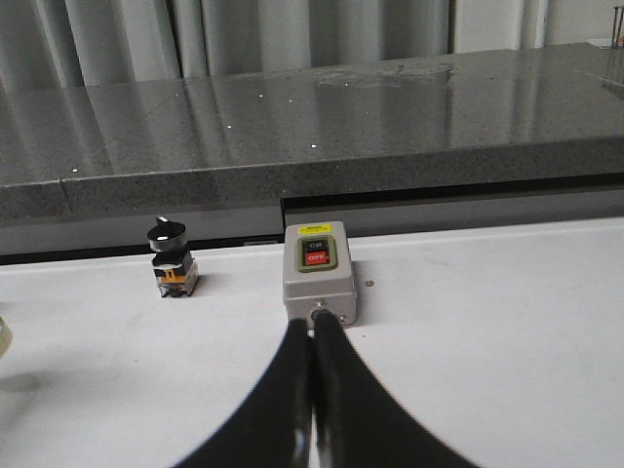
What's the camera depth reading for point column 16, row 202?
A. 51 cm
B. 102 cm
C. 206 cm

A

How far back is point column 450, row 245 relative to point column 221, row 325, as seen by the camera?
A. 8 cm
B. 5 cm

A

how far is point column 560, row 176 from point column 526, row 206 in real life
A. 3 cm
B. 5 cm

B

